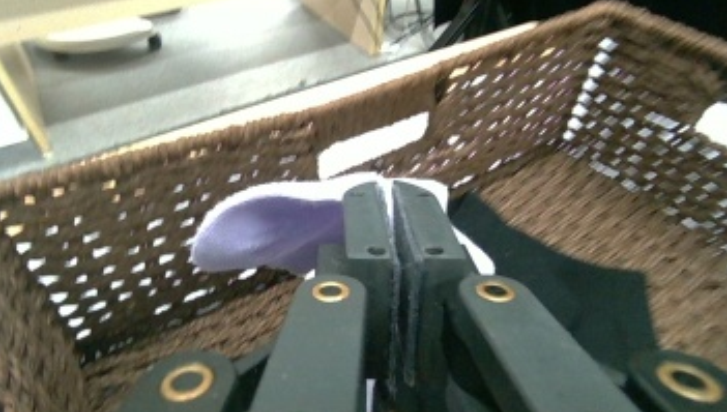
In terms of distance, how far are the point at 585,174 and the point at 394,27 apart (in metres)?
1.668

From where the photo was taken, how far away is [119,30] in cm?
158.2

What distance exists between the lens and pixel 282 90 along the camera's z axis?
5.039 feet

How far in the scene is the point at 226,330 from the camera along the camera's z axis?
24.8 cm

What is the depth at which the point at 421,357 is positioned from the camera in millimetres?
85

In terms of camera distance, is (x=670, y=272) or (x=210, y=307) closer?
(x=210, y=307)

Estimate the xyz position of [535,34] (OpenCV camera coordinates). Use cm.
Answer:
(10.7, -10.8, 28.3)

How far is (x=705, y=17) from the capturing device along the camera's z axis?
1.101m

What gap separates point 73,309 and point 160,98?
1431 millimetres

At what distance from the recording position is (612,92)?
0.326 meters

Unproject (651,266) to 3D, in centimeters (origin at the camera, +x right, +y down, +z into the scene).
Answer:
(18.4, 3.8, 29.8)

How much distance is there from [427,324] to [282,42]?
185.6 cm

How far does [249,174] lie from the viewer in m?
0.221

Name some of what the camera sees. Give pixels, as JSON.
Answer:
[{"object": "lilac cloth", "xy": [266, 232]}]

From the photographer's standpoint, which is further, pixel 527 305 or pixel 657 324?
pixel 657 324

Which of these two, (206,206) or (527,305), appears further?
(206,206)

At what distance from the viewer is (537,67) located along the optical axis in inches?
11.82

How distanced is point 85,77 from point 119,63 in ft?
0.449
